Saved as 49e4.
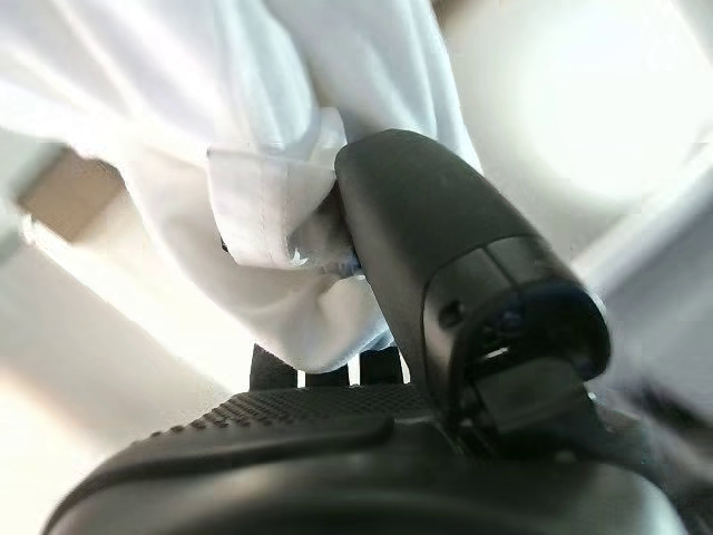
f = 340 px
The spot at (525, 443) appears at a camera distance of 4.7 cm.
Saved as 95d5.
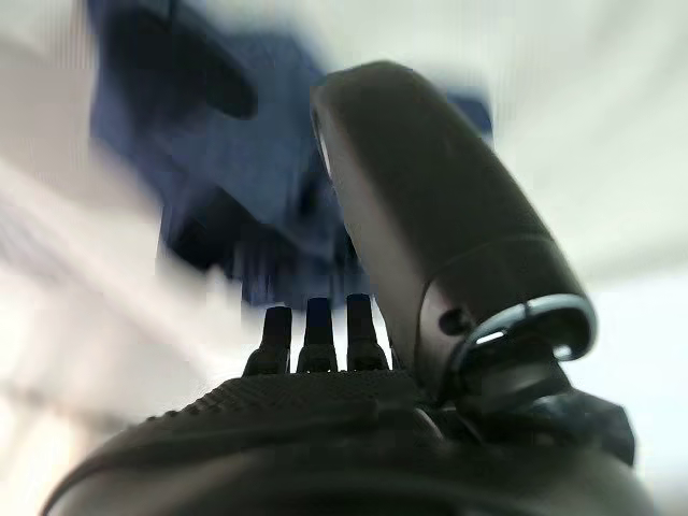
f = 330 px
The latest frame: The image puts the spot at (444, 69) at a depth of 21.8 cm.
